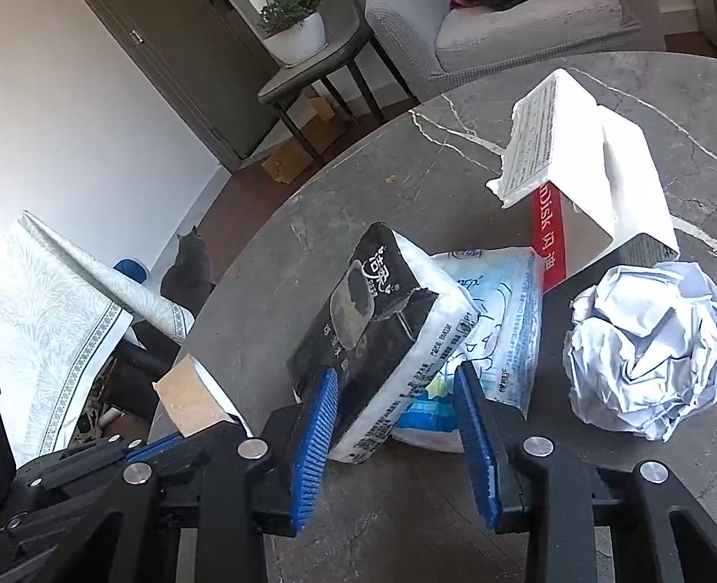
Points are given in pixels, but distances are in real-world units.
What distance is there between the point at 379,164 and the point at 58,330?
0.62m

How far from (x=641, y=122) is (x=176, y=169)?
233.7cm

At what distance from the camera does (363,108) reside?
5.567 feet

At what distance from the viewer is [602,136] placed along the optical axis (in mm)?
118

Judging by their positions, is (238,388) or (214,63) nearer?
(238,388)

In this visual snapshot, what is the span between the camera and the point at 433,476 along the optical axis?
0.412 feet

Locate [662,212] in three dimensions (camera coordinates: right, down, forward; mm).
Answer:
(105, -26, 106)

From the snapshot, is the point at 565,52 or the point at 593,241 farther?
the point at 565,52

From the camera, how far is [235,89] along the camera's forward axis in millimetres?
2280

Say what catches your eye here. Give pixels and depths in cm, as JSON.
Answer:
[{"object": "black tissue pack", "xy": [376, 325], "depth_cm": 11.9}, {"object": "crumpled paper", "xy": [653, 350], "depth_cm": 7.7}]

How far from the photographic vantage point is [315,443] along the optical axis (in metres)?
0.09

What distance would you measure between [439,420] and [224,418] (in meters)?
0.08

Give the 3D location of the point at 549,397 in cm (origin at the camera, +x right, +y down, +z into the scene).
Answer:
(6.3, 3.6, 11.9)

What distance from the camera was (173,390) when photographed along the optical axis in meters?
0.15

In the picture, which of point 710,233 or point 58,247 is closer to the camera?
point 710,233

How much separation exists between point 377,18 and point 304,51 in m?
0.54

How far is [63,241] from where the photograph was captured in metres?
0.54

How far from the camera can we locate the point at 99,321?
1.899 feet
